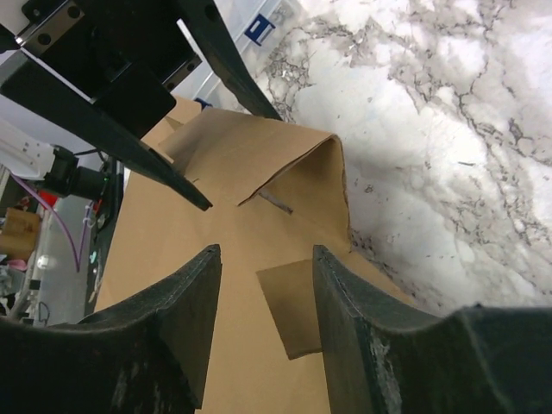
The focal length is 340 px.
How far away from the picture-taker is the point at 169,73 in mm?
238

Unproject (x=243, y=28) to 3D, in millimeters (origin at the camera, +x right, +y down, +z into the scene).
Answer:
(-39, -201, 372)

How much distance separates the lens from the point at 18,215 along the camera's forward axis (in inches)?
90.18

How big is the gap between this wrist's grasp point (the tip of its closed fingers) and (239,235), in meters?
0.151

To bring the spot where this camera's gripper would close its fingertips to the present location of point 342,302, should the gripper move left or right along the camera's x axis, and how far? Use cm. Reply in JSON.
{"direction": "right", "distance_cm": 2.2}

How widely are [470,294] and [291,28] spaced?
329 millimetres

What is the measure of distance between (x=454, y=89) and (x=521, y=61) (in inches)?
1.45

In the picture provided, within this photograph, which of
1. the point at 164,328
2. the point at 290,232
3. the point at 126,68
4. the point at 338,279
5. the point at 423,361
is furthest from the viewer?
the point at 290,232

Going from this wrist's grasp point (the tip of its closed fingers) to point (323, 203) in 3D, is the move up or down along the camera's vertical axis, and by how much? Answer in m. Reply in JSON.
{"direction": "up", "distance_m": 0.023}

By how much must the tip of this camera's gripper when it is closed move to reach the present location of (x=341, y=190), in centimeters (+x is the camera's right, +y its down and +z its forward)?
(4.0, -3.0, 3.8)

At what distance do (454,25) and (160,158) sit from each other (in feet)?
0.707

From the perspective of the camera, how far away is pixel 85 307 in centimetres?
61.5

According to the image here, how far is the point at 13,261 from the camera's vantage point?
216.1 cm

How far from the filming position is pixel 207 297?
12.0cm

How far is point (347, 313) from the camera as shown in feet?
0.247

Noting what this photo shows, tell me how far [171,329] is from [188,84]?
41.2 centimetres

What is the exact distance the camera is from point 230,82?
211 mm

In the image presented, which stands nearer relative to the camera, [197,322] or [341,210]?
[197,322]

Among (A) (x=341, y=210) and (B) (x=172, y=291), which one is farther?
(A) (x=341, y=210)

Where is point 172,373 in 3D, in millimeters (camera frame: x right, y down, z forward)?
(-26, 40, 82)

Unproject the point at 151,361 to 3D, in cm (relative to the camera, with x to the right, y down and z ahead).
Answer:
(-2.6, 3.2, 7.0)

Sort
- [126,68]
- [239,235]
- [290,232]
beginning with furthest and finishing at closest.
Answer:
[239,235] → [290,232] → [126,68]

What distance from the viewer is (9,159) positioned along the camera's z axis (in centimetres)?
53.7

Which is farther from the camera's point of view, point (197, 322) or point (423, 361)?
point (197, 322)

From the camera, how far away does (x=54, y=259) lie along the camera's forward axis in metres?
0.907

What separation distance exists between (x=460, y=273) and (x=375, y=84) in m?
0.159

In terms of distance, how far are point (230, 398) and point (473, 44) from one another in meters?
0.299
